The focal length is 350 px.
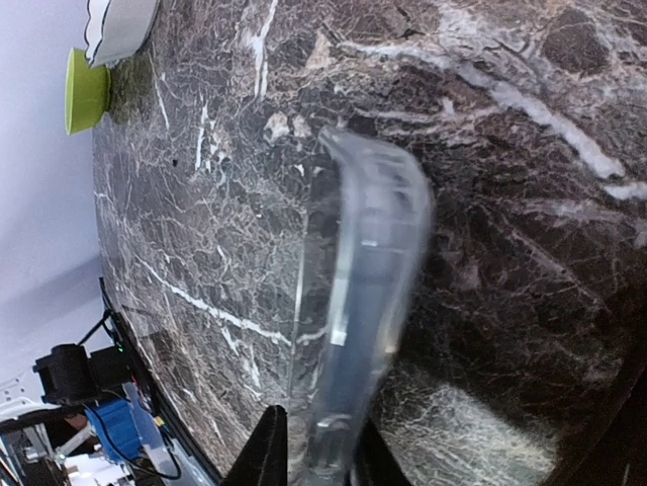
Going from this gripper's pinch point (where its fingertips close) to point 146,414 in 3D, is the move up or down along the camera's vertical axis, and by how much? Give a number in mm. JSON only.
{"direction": "down", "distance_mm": 249}

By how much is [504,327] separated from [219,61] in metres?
0.17

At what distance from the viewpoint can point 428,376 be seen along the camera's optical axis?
0.343ft

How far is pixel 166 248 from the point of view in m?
0.26

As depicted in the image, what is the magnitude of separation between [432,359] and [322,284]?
50 millimetres

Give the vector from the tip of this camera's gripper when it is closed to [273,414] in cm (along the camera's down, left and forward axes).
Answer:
(-0.7, 1.1, -0.9)

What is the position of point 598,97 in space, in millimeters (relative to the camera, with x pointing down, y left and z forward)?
(-33, -65, 56)

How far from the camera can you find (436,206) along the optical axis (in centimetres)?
9.4

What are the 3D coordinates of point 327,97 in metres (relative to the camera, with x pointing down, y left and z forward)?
(-0.051, -0.005, 0.115)

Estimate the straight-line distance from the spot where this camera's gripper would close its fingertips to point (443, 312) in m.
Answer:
0.05

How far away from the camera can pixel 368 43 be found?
9.7 cm

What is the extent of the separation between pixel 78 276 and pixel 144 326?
0.33 m

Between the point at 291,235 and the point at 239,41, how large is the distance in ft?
0.32

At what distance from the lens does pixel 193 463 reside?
0.36 m

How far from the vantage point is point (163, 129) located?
226 mm

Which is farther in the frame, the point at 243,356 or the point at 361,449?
the point at 243,356

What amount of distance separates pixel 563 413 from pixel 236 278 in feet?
0.52

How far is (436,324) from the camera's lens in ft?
0.33

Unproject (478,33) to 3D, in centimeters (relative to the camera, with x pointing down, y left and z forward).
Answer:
(-5.5, -4.3, 7.3)

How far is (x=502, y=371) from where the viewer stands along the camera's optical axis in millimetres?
85

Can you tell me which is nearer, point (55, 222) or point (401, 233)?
point (401, 233)

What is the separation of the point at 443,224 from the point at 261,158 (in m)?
0.09

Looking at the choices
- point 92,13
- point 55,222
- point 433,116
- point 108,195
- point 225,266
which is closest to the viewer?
point 433,116

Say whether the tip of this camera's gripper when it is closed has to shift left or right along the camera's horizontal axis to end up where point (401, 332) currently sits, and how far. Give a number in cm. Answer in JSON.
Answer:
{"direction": "right", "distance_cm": 2.9}

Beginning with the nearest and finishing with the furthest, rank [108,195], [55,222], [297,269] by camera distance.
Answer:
1. [297,269]
2. [108,195]
3. [55,222]

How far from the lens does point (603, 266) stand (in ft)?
0.20

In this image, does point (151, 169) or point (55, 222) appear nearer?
point (151, 169)
